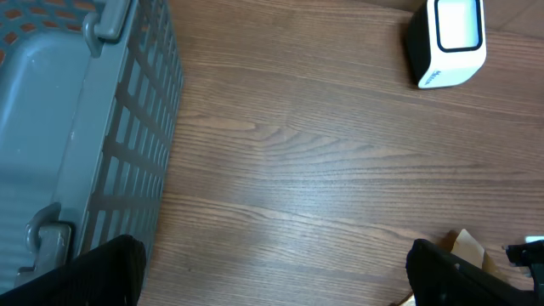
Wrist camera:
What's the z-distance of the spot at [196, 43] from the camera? 437 mm
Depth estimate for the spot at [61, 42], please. 393 mm
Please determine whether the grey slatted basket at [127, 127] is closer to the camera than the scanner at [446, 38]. yes
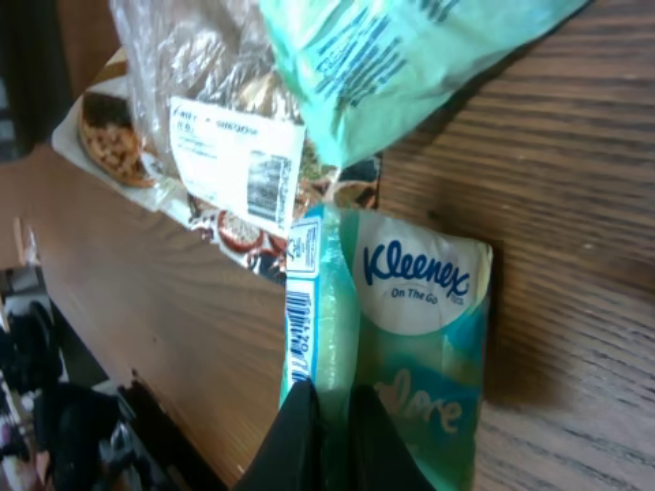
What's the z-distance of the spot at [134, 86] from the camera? 165 mm
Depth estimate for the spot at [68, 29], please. 345 mm
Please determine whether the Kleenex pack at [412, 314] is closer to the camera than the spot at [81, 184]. yes
